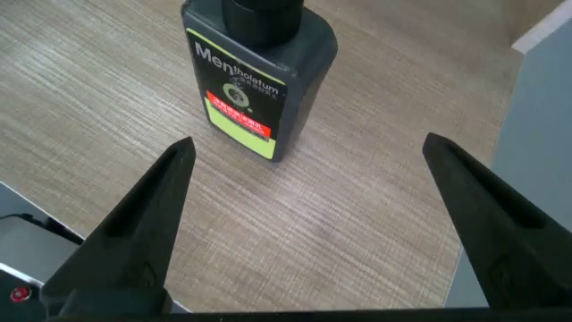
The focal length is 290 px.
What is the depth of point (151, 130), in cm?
20.2
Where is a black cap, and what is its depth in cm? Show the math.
Position in the image: (261, 21)
Opposite edges: (224, 23), (299, 23)
Size in the image = 299 − 224 = 75 px
Real size ≈ 2.9 cm
Distance = focal length × real size / size in the image = 290 × 2.9 / 75 = 11.2 cm
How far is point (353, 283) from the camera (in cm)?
17.8
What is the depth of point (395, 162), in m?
0.21
